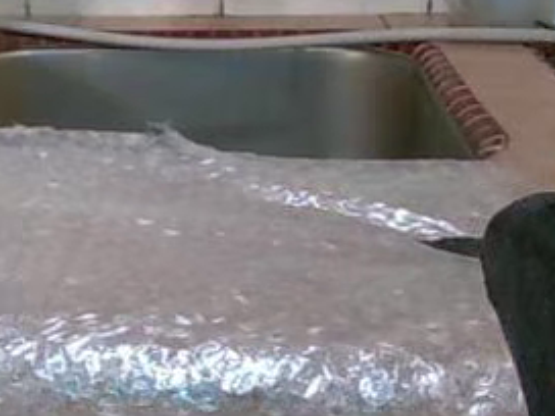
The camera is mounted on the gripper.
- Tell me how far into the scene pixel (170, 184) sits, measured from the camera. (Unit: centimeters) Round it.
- 34cm.
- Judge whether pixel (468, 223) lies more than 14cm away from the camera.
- Yes.
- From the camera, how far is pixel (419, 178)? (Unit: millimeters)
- 365mm.
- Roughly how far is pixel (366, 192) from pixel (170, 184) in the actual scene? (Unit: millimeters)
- 81mm.
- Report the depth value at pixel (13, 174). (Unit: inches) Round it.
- 14in.
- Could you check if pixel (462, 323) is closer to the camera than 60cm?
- Yes.
